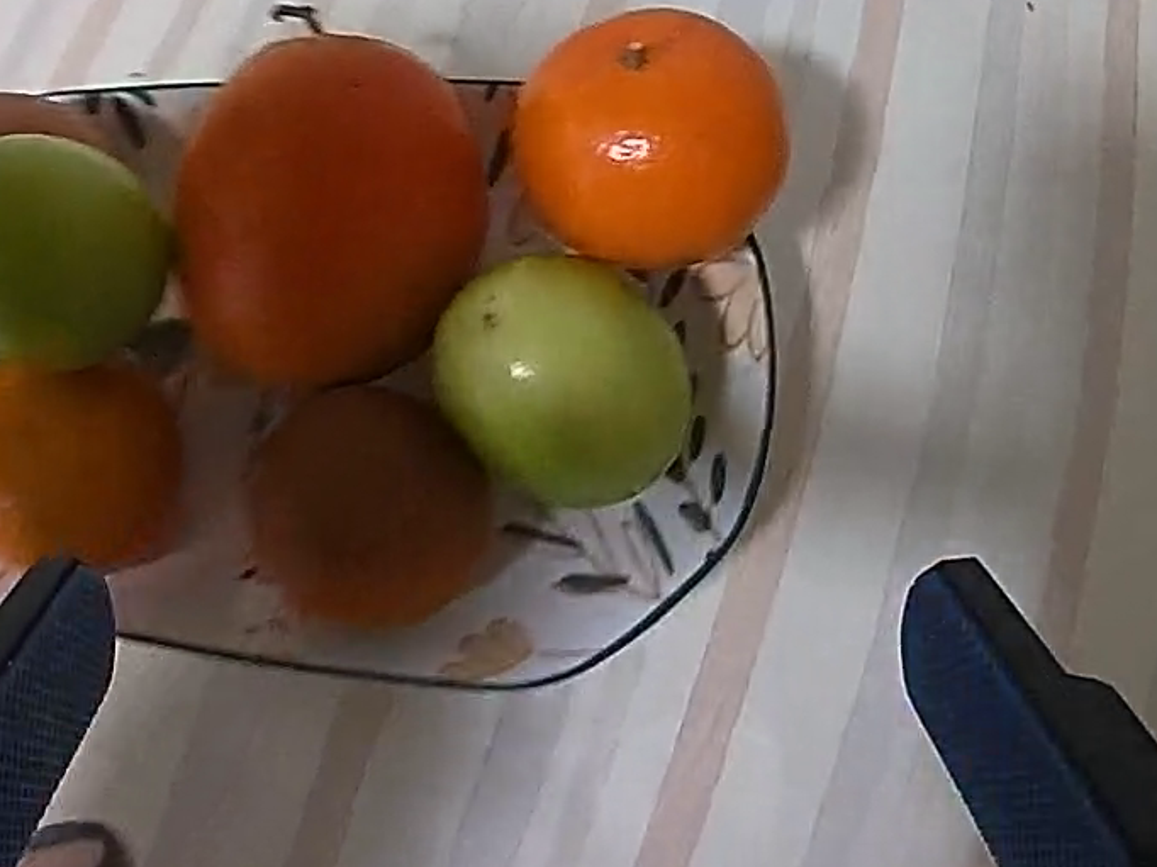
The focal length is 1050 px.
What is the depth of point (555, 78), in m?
0.231
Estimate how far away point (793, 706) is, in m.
0.241
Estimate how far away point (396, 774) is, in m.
0.249
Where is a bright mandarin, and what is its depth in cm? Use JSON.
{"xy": [652, 133], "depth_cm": 21.8}
